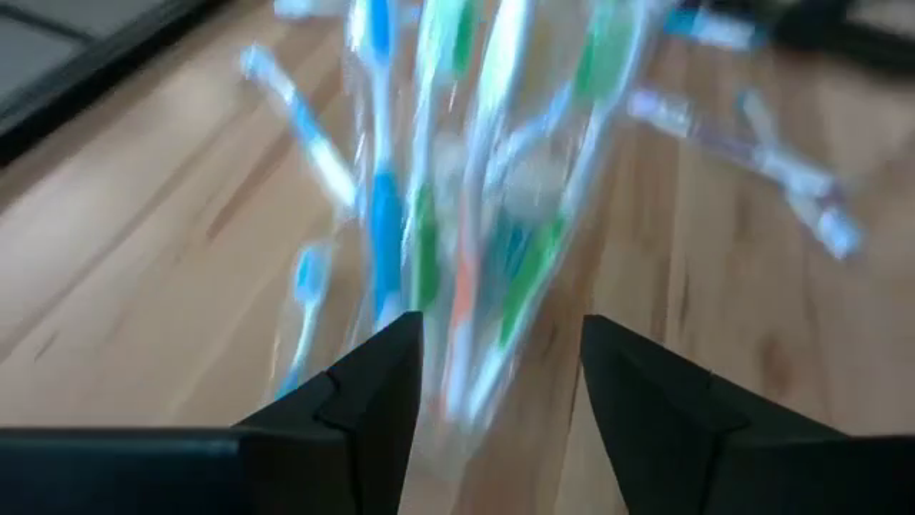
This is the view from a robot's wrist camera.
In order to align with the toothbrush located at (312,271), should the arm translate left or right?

left

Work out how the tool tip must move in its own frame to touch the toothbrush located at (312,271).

95 mm left, 40 mm down and 149 mm forward

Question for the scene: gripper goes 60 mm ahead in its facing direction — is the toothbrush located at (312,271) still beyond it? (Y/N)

Y

